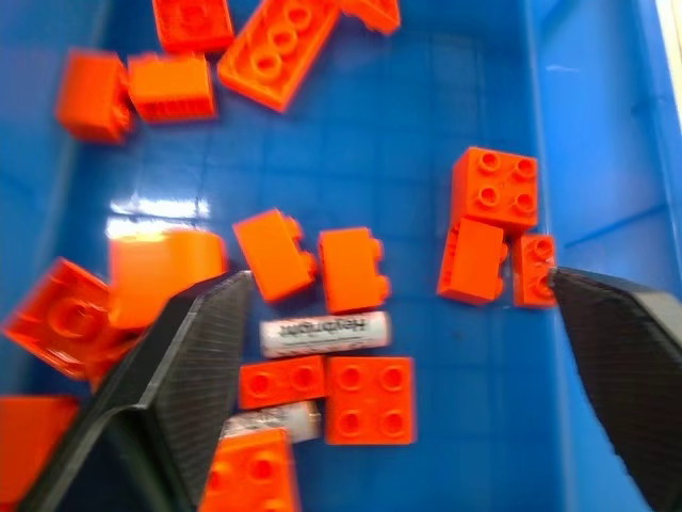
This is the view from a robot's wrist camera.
the orange studded toy brick at [370, 402] breadth (millimetres): 30
the white battery at [315, 335] width across (millimetres): 12
the white battery at [315, 335] span (millimetres): 46
